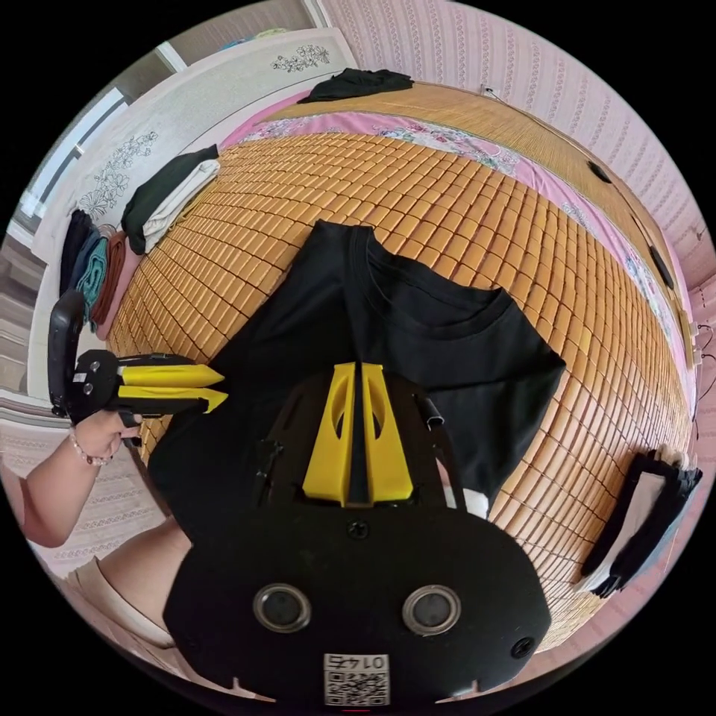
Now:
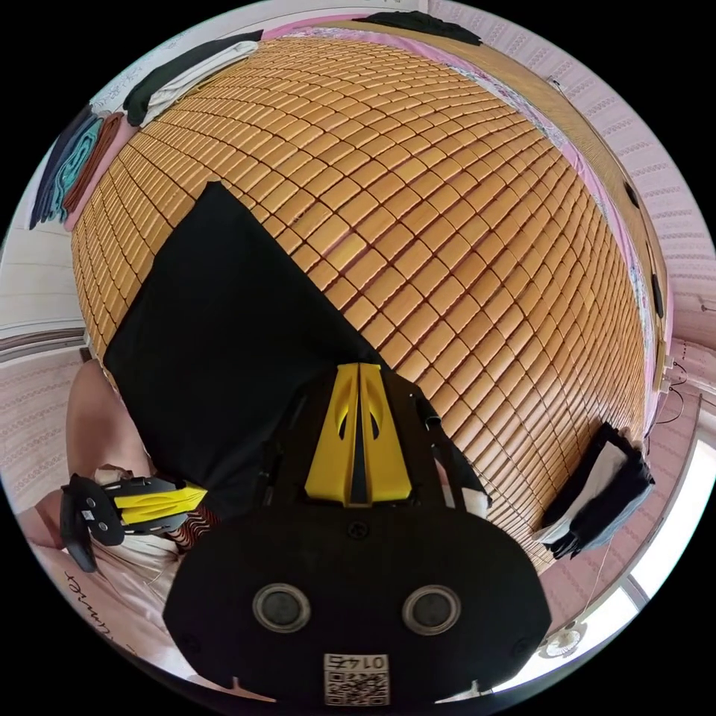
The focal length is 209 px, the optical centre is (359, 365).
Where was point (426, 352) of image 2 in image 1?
hidden
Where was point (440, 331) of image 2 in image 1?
hidden
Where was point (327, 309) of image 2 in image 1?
hidden
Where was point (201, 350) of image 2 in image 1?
[222, 472]
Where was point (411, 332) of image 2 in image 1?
hidden
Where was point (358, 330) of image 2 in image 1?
hidden
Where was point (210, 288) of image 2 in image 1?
[222, 426]
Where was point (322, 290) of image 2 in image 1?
hidden
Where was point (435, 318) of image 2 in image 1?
hidden
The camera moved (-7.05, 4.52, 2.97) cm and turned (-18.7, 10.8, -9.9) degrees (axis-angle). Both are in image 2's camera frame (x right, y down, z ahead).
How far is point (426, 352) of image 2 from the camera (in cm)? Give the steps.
Match in image 1: hidden, so can't triangulate
Depth by eye ≈ 18.3 cm
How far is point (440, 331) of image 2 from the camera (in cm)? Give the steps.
Match in image 1: hidden, so can't triangulate
Depth by eye ≈ 18.1 cm
